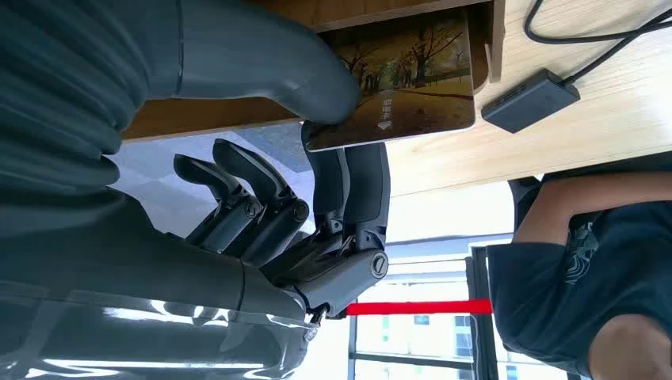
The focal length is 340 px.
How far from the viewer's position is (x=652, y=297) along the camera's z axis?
21.56 inches

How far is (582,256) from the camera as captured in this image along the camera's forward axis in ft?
1.984

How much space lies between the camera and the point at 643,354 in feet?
1.733

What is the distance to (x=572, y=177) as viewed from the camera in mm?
659

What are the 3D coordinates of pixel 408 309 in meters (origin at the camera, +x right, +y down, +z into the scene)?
(0.262, 0.411, 1.211)

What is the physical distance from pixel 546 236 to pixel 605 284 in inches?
4.55

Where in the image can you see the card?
[403,78]

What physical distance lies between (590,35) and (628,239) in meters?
0.493

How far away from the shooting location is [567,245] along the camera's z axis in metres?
0.627

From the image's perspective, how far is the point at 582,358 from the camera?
1.878 ft

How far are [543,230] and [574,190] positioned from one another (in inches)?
3.89

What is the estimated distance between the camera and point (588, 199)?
62.9 cm

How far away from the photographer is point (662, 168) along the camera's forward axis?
0.626m

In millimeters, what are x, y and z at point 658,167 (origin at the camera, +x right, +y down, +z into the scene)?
(600, -50, 626)

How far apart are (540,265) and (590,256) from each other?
0.271 ft
